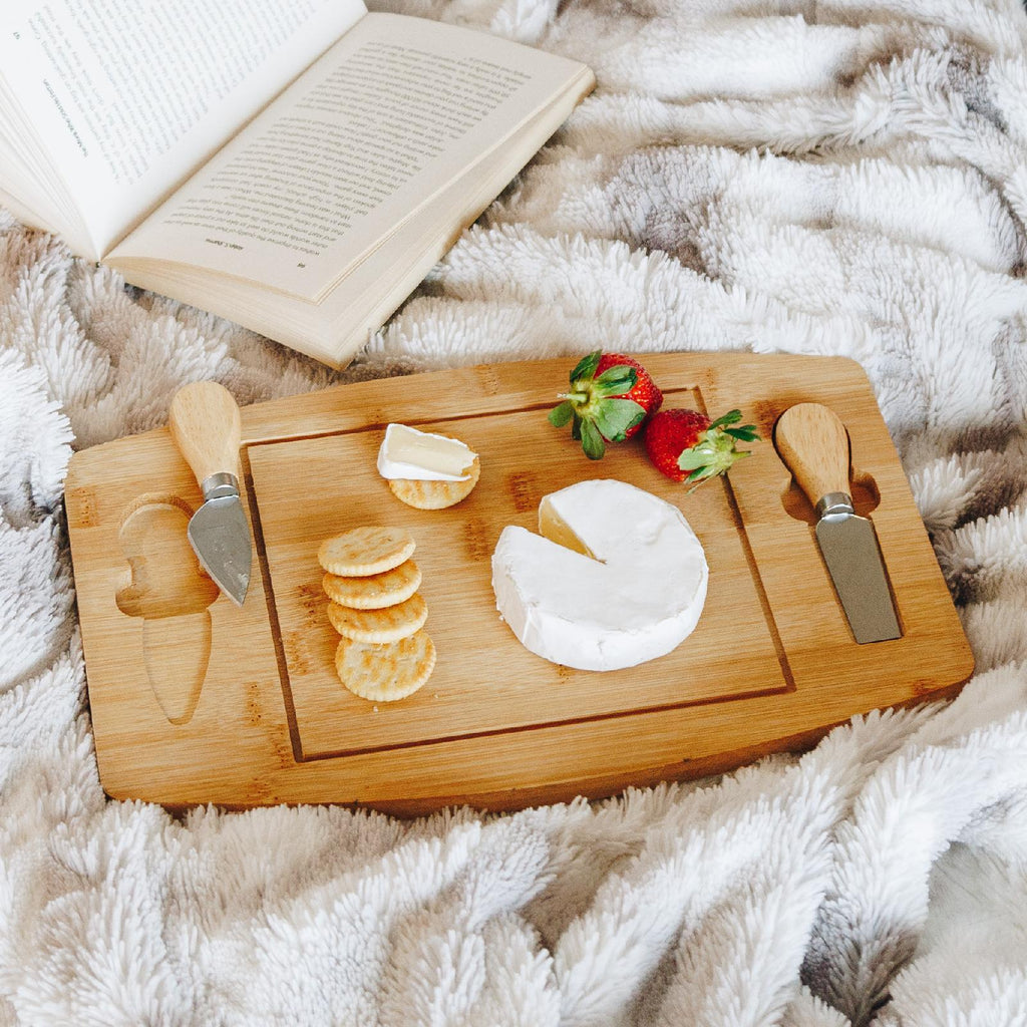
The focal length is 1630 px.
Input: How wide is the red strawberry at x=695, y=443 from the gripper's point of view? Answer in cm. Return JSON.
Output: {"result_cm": 3.3}
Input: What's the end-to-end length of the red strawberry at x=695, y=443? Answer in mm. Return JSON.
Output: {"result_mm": 50}
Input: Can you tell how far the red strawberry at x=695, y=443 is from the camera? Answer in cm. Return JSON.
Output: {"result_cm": 71.6}
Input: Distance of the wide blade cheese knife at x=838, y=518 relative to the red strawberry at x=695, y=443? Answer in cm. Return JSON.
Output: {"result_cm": 7.3}
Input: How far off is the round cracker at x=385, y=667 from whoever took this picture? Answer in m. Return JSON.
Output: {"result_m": 0.676}
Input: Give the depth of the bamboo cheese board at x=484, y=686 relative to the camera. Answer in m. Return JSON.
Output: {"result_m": 0.684}
